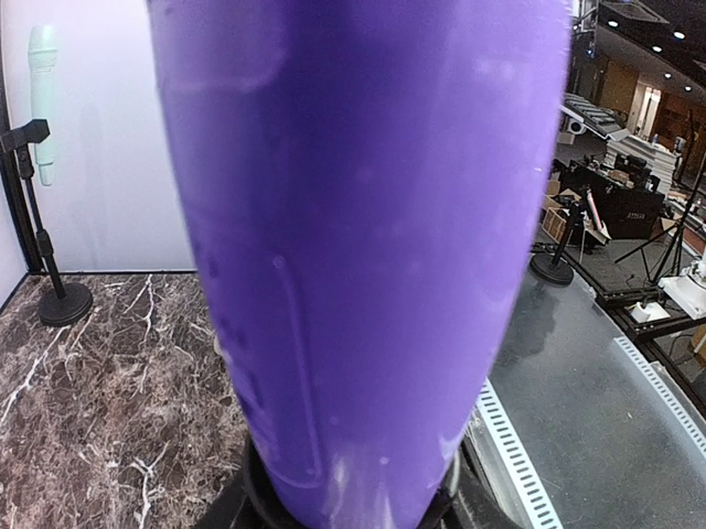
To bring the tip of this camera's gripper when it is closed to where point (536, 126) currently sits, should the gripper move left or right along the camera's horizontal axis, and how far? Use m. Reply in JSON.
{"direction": "right", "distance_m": 0.019}

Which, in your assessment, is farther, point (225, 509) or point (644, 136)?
point (644, 136)

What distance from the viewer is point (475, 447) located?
41.6cm

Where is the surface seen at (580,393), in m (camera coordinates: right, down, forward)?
(0.372, 0.200, 0.492)

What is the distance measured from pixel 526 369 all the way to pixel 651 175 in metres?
3.97

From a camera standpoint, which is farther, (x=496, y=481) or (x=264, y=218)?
(x=496, y=481)

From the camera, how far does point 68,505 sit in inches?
11.09

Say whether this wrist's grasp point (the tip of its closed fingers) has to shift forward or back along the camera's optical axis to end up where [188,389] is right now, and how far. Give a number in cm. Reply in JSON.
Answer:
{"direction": "forward", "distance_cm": 36.0}

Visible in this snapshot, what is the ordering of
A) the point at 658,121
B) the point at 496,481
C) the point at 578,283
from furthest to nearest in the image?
1. the point at 658,121
2. the point at 578,283
3. the point at 496,481

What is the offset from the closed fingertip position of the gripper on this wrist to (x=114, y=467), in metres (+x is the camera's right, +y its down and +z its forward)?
(-0.266, 0.177, 0.245)

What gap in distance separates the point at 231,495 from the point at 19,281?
836mm

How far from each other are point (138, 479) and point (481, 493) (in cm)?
41.7

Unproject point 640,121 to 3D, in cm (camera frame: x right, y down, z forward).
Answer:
(367.6, -179.4, 345.3)

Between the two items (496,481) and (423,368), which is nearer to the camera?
(423,368)

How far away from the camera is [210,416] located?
1.395 feet

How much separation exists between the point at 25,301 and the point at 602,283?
1.23 meters

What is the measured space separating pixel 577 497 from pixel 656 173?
4387mm

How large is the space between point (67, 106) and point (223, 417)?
23.62 inches

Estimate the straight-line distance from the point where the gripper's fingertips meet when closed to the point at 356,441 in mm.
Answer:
53

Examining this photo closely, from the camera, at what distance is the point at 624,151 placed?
3.26 metres

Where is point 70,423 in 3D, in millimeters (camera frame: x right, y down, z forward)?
(-351, 201, 368)

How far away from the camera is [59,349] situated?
0.46 m

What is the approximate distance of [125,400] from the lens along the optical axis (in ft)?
1.37

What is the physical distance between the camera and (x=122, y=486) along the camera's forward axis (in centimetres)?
32.1

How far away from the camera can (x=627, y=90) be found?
3.45 meters

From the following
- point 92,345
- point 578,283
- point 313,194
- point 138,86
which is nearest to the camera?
point 313,194

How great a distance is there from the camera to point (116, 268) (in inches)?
28.41
